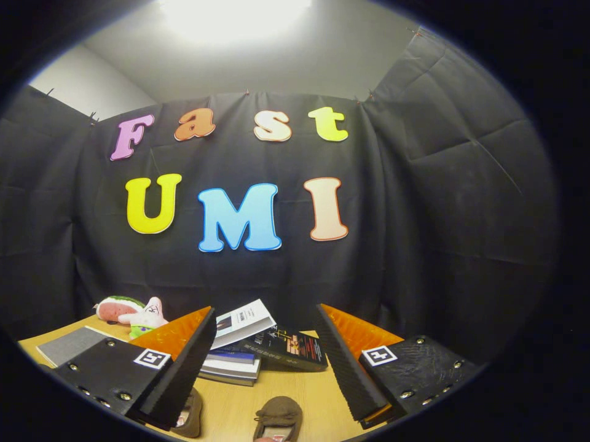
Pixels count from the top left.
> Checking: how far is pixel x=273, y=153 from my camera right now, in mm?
913 mm
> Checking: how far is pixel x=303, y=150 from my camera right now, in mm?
930 mm
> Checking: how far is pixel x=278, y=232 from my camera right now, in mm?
844 mm
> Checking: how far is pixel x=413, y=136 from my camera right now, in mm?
755 mm
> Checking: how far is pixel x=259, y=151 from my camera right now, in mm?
909 mm
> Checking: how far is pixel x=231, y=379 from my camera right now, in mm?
323 mm
